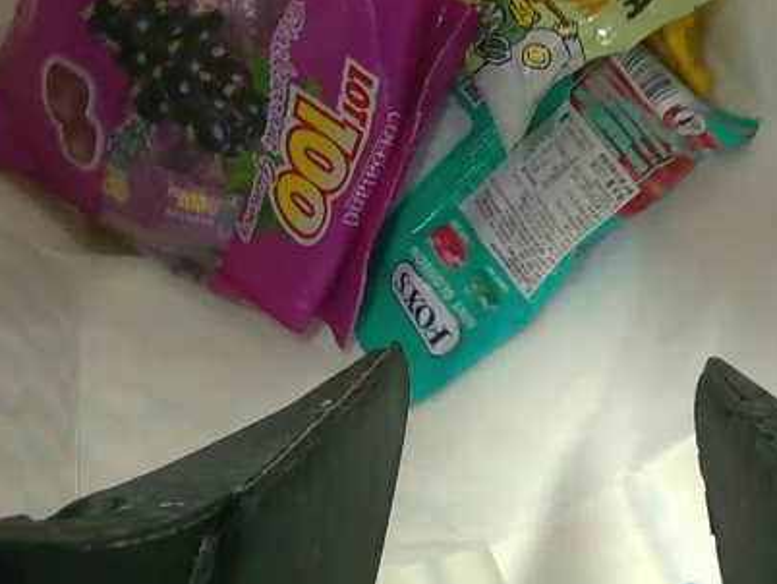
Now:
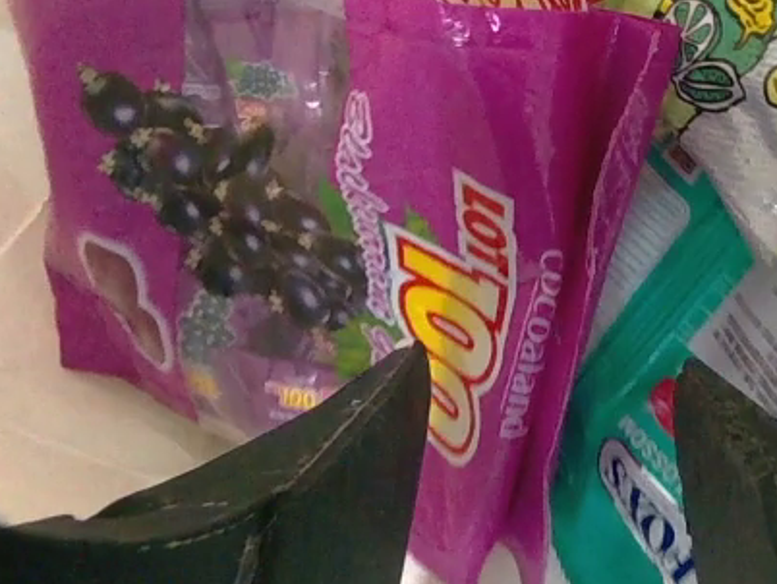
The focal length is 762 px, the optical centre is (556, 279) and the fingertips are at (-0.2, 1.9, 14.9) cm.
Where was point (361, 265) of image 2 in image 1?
[265, 112]
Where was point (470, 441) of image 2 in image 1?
[320, 230]
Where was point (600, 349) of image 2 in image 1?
[404, 202]
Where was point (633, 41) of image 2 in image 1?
[456, 10]
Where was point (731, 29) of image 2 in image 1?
[510, 21]
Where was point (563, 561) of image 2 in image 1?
[358, 337]
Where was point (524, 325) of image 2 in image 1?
[370, 155]
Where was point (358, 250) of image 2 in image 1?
[266, 101]
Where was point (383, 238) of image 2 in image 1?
[287, 94]
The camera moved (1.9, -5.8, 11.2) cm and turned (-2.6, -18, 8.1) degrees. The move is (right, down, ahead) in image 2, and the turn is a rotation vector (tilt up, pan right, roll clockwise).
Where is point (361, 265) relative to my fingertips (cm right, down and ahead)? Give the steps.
Same point in image 1: (265, 112)
Lens distortion: small
Without the rotation = (265, 112) rotated by (2.6, 18, -8.1) degrees = (494, 112)
Parallax in y = 112 - 265 = -153 px
Pixels from centre = 112 - 279 = -167 px
Depth = (focal length × move down - pixels from centre × move ahead) / parallax = (762 × (-5.8) - (-167) × 11.2) / (-153) = (-4419.6 - (-1870.4)) / (-153) = -2549.2 / (-153) = 16.7 cm
Right of the camera = (x - centre x) × depth / focal length = (361 - 556) × 16.7 / 762 = -4.3 cm
Down from the camera = (y - centre y) × depth / focal length = (265 - 279) × 16.7 / 762 = -0.3 cm
Offset = (right, down, depth) - fingertips = (-4.3, -0.3, 16.7) - (-0.2, 1.9, 14.9) = (-4.1, -2.2, 1.8) cm
Is that point where the fingertips would close? no
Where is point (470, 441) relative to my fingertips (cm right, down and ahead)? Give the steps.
Same point in image 1: (320, 230)
Lens distortion: small
Without the rotation = (320, 230) rotated by (2.6, 18, -8.1) degrees = (559, 214)
Parallax in y = 214 - 441 = -227 px
Pixels from centre = 214 - 279 = -65 px
Depth = (focal length × move down - pixels from centre × move ahead) / parallax = (762 × (-5.8) - (-65) × 11.2) / (-227) = (-4419.6 - (-728)) / (-227) = -3691.6 / (-227) = 16.3 cm
Right of the camera = (x - centre x) × depth / focal length = (470 - 556) × 16.3 / 762 = -1.8 cm
Down from the camera = (y - centre y) × depth / focal length = (441 - 279) × 16.3 / 762 = 3.5 cm
Offset = (right, down, depth) - fingertips = (-1.8, 3.5, 16.3) - (-0.2, 1.9, 14.9) = (-1.6, 1.6, 1.4) cm
Is that point where the fingertips would close? no
